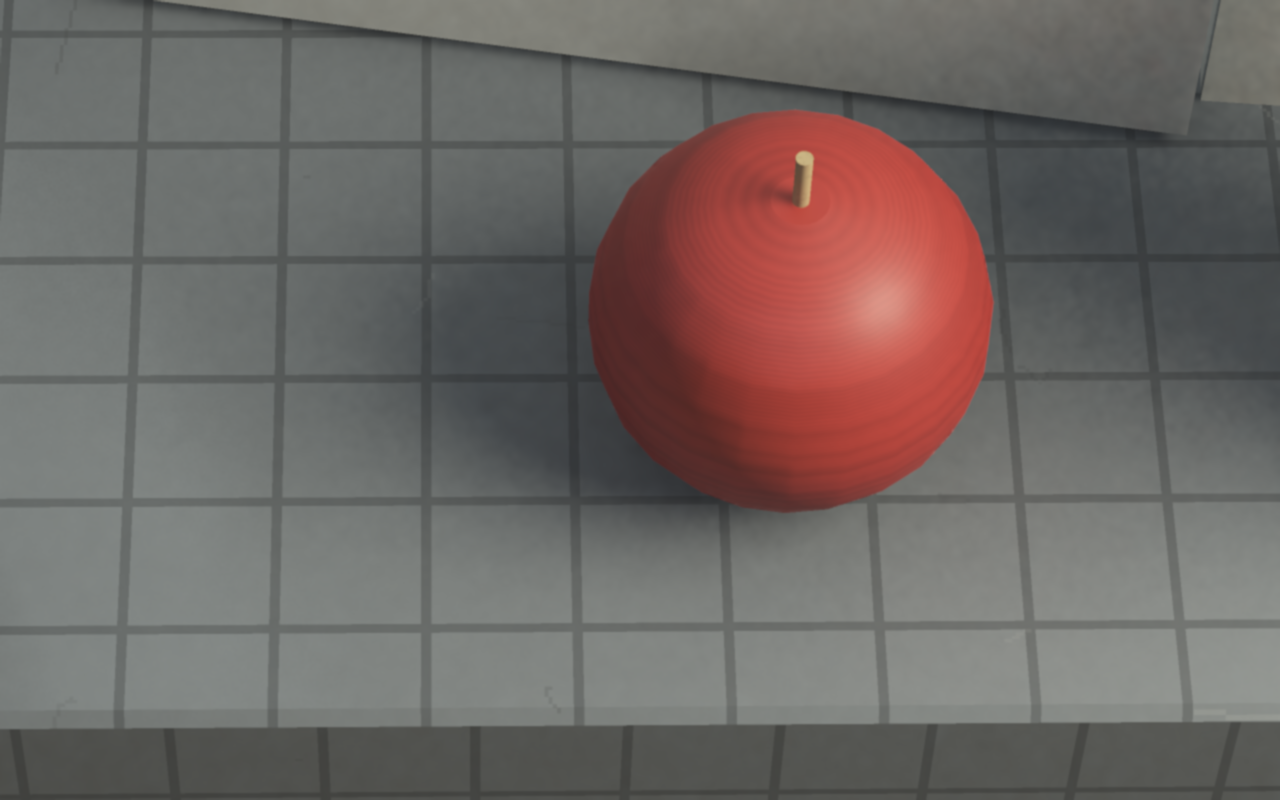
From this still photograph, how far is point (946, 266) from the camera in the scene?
2.314 ft

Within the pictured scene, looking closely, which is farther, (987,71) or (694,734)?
(987,71)

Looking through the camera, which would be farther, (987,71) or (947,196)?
(987,71)

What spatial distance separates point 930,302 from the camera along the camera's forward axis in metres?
0.702

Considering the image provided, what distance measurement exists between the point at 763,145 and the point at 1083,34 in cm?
7.4

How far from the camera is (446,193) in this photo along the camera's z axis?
0.769 metres

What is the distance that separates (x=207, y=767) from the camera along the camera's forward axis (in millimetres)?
725

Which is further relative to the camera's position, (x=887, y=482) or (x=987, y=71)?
(x=987, y=71)

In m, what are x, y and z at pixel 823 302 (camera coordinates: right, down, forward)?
(0.026, -0.014, 0.695)

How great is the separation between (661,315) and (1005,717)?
3.16 inches

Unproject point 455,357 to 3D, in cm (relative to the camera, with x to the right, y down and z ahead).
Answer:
(-2.9, -0.7, 75.1)

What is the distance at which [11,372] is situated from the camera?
747 mm

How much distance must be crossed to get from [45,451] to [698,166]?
11.2 cm

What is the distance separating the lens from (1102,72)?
2.513 ft

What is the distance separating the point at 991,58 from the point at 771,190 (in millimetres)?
78

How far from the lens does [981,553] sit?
2.407 ft

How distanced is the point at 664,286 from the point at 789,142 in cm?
2.9

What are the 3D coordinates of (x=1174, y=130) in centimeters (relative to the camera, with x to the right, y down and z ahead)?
(8.5, -4.3, 77.5)

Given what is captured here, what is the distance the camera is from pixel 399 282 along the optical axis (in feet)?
2.490

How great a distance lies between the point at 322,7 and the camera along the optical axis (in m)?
0.781

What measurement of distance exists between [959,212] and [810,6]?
62mm
